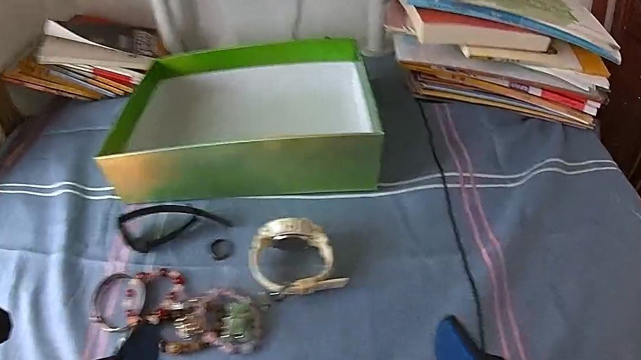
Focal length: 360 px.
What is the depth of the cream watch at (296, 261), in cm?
28.5
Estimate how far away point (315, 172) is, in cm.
32.8
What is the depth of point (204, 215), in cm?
33.5
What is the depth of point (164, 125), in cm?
42.8
